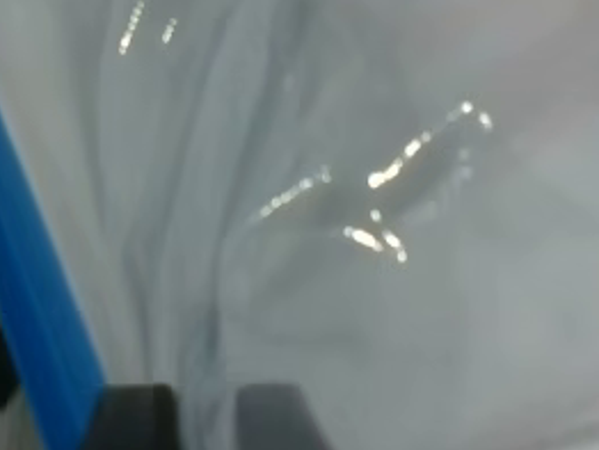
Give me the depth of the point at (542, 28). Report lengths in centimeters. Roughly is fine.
Roughly 29 cm from the viewpoint.
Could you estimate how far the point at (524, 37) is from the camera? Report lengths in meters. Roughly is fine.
It's about 0.29 m away.
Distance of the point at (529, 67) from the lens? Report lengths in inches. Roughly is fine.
I'd say 11 in.
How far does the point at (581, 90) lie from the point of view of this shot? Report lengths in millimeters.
The depth is 282 mm.
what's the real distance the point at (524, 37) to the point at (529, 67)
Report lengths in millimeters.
Approximately 6 mm.
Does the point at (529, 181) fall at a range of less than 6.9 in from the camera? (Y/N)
N.
